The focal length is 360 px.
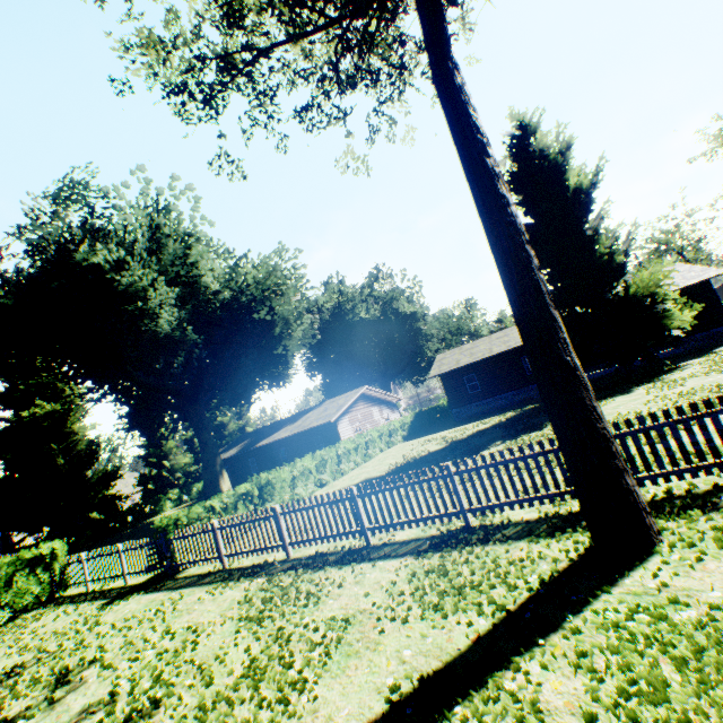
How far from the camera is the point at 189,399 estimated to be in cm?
3120

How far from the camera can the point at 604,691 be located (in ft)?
10.1

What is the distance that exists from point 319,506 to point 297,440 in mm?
25029

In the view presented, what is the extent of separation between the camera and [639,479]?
6.44 metres

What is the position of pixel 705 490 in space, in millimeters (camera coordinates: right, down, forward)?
(5576, 2097, 5859)

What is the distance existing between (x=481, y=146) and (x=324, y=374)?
51.7m

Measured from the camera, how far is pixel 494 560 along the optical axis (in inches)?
231

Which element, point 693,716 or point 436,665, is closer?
point 693,716

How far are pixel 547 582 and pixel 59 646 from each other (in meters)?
11.3

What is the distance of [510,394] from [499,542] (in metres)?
26.3

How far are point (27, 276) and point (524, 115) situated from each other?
124ft

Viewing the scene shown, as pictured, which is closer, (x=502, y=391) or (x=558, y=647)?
(x=558, y=647)

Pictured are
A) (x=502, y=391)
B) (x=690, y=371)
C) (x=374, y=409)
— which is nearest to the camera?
(x=690, y=371)

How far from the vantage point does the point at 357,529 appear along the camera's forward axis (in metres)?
8.88

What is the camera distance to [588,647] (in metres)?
3.60

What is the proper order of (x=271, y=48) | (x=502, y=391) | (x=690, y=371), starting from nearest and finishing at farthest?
(x=271, y=48)
(x=690, y=371)
(x=502, y=391)

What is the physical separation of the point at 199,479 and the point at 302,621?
47764 millimetres

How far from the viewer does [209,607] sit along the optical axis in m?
8.09

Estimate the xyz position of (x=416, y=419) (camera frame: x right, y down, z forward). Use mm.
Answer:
(5324, 5653, 35125)

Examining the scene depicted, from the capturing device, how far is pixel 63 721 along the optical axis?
5473 mm

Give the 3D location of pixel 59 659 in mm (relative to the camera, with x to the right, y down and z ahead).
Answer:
(-6456, 6359, 7723)

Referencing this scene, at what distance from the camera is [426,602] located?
5.27 meters

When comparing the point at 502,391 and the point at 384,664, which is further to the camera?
the point at 502,391
